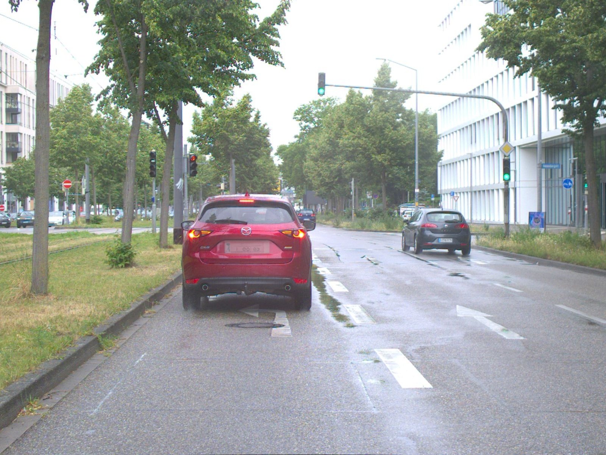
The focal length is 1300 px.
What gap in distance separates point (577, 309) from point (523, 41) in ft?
60.2

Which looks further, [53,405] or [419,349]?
[419,349]

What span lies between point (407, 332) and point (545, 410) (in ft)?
18.9

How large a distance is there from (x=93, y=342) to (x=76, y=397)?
106 inches

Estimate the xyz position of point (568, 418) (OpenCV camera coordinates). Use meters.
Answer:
(1.90, 1.36, 9.33)

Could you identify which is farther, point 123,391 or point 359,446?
point 123,391

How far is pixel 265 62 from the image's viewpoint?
36.8 m

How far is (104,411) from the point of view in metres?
9.41

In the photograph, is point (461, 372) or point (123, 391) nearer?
point (123, 391)

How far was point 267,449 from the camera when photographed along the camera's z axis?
317 inches

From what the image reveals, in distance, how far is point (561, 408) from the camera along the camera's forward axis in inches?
386

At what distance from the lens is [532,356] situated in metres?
13.0

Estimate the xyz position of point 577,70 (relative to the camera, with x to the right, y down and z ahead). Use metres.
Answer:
(7.50, -4.26, 35.49)

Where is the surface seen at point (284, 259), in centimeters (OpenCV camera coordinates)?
(-25, 43, 1737)

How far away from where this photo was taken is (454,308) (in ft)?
62.9

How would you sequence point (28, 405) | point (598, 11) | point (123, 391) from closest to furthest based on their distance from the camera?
point (28, 405) < point (123, 391) < point (598, 11)

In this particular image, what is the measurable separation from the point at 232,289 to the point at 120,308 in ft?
5.49

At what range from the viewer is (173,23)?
26.1 m

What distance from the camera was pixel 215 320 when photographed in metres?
16.9

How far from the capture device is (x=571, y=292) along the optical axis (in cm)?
2253

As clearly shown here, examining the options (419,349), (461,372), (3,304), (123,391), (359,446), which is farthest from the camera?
(3,304)

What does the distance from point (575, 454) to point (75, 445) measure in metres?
3.10

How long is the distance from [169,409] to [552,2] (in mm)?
28427
